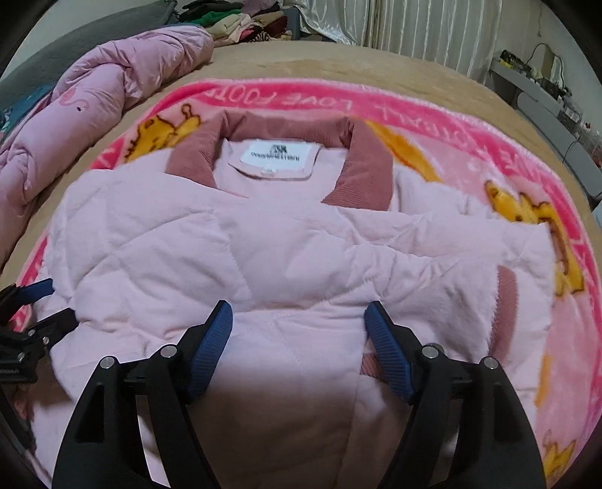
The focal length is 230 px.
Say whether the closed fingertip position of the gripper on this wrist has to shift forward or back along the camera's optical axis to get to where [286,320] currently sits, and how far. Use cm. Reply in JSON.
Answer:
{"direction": "back", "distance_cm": 2.4}

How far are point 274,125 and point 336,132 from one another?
0.078m

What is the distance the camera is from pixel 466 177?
24.5 centimetres

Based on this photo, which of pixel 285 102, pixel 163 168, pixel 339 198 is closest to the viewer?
pixel 339 198

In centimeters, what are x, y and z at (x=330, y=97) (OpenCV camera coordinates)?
(5.8, -27.2, 35.3)

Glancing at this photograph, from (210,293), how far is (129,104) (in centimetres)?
78.5

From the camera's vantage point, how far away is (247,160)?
0.227 meters

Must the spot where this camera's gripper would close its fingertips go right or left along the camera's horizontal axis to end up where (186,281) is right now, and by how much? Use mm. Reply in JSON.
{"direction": "left", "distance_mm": 57}

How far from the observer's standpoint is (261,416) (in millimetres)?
75

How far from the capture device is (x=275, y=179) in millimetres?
210

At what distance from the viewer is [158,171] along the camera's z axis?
0.692 feet

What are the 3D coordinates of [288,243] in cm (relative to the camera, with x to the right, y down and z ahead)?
(-0.5, -0.2, 11.0)

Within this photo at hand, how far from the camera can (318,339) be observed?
9.8 centimetres

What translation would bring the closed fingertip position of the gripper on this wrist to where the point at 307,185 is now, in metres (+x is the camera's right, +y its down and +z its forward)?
(0.007, -0.093, 0.076)

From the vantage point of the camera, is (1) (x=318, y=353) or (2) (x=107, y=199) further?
(2) (x=107, y=199)

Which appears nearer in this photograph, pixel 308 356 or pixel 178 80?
pixel 308 356

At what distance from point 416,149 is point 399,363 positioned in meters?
0.287

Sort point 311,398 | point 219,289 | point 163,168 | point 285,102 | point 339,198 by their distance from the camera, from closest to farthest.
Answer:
1. point 311,398
2. point 219,289
3. point 339,198
4. point 163,168
5. point 285,102

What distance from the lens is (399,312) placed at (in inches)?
4.06

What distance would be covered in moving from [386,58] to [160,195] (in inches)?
44.29

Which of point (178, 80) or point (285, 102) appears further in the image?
point (178, 80)

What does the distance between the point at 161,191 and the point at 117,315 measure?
0.077 metres

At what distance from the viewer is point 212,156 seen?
21.0 centimetres

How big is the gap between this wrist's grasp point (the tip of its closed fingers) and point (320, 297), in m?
0.027

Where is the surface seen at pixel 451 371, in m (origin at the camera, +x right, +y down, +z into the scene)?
(0.047, 0.039, 0.053)

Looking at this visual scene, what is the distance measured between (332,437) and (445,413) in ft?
0.188

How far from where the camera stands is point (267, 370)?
87mm
